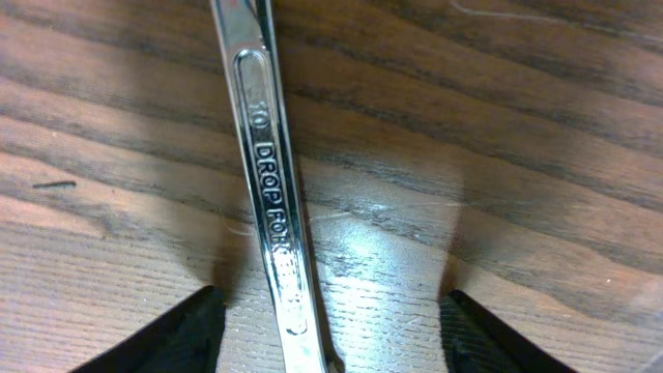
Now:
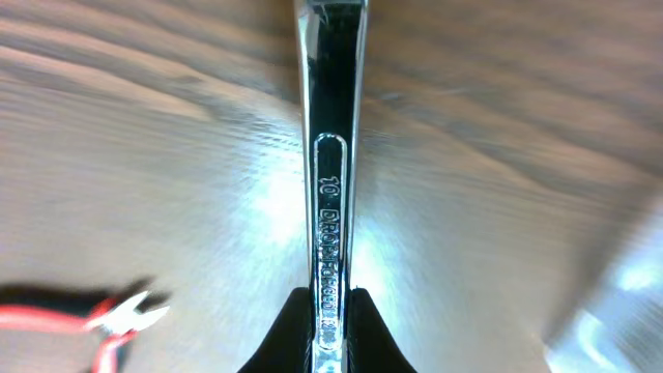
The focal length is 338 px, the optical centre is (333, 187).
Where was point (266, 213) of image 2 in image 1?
hidden
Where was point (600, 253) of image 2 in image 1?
out of view
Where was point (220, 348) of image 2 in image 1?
out of view
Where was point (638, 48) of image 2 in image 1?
out of view
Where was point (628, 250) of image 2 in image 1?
out of view
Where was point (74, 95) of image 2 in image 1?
out of view
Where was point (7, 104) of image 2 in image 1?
out of view
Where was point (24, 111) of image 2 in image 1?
out of view
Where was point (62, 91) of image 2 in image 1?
out of view
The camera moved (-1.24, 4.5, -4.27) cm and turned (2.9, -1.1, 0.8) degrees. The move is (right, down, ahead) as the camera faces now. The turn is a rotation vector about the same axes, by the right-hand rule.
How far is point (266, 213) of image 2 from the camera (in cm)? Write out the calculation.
In image 1: hidden, so can't triangulate
Depth by eye ≈ 15.2 cm
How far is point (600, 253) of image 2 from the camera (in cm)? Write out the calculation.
In image 1: out of view, so can't triangulate
Depth by eye ≈ 15.7 cm
